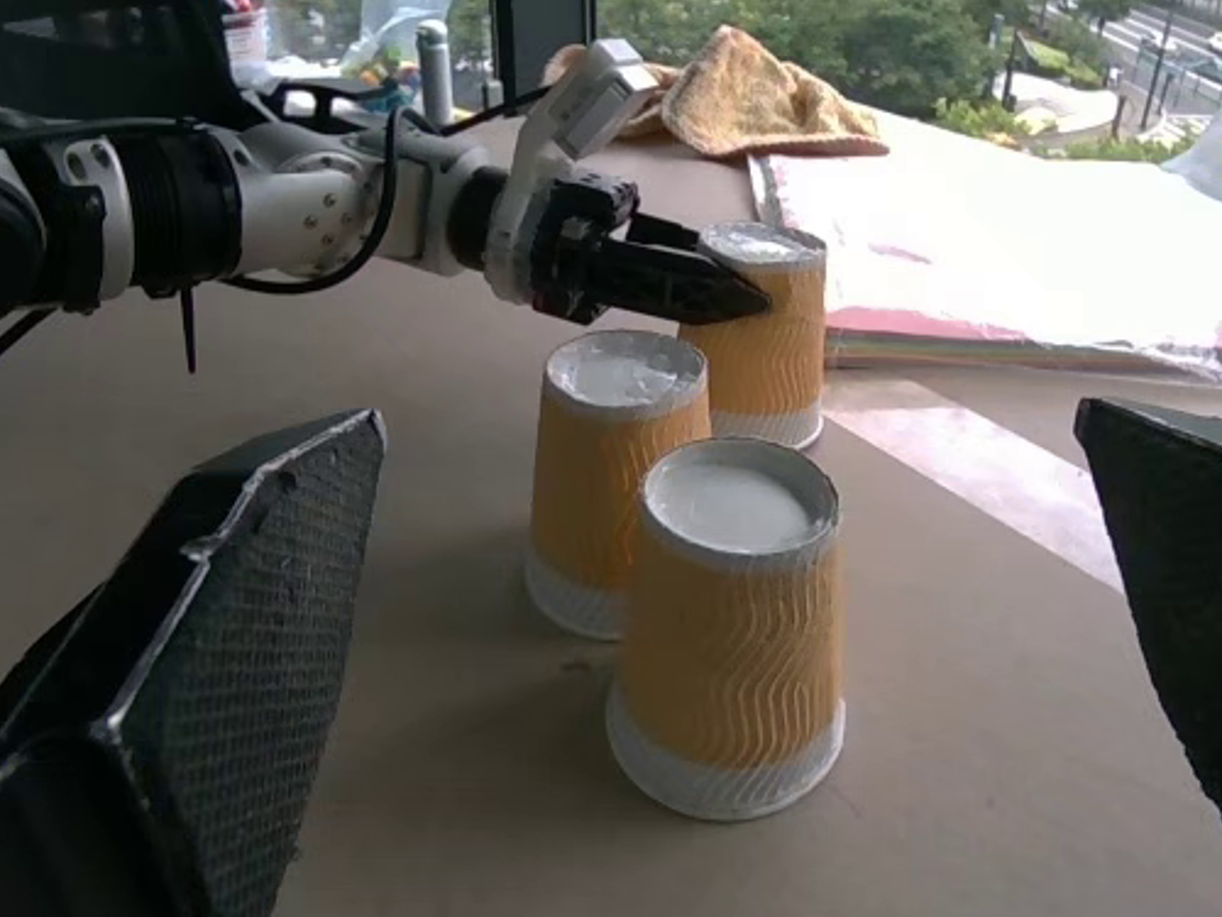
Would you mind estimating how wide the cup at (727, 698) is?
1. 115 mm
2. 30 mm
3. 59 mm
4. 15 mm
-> 3.
